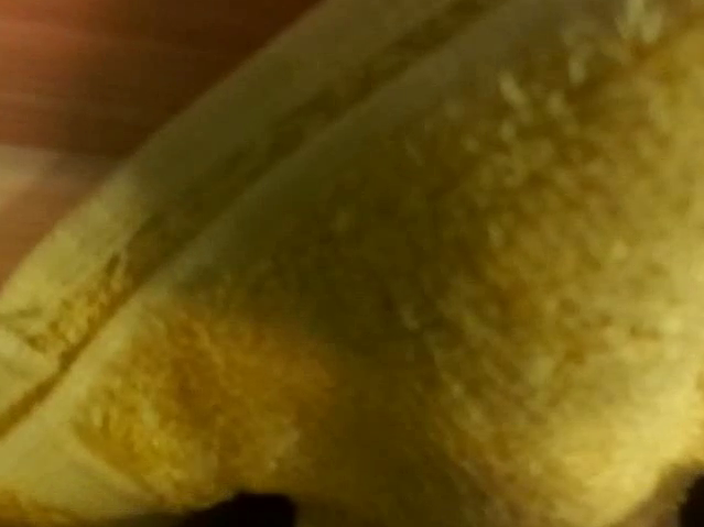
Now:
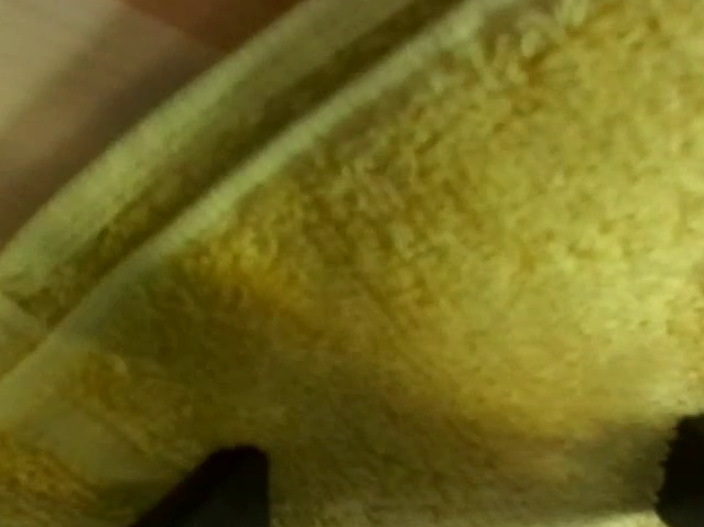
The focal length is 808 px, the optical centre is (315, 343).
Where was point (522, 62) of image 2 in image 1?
moved
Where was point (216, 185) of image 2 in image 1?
moved
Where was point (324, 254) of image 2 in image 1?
moved
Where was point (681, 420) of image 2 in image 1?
moved
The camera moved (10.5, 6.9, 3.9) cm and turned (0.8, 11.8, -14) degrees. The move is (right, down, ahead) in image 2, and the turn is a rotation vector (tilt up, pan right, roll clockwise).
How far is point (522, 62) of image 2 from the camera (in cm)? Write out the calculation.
Same point in image 1: it moved, so can't triangulate
Depth ~ 10.6 cm
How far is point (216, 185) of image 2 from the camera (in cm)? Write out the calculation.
Same point in image 1: it moved, so can't triangulate
Depth ~ 11.3 cm
